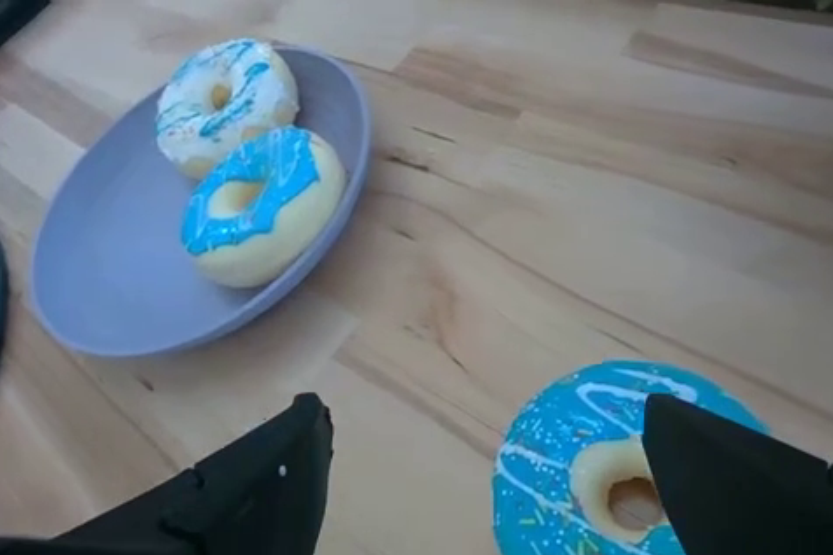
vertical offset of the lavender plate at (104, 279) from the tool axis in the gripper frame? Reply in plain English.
The up/down move of the end effector in its own frame that lines it up with the lavender plate at (104, 279) is 2.8 cm down.

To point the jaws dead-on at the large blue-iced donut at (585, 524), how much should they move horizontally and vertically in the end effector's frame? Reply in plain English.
It's 3.0 cm to the right and 5.0 cm down.

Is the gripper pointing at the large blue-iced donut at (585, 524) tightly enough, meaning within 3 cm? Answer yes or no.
No.

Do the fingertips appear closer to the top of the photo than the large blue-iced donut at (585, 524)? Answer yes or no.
Yes.

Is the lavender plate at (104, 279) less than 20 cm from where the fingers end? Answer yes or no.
No.

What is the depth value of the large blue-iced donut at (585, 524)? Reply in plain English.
Looks like 15.4 cm.

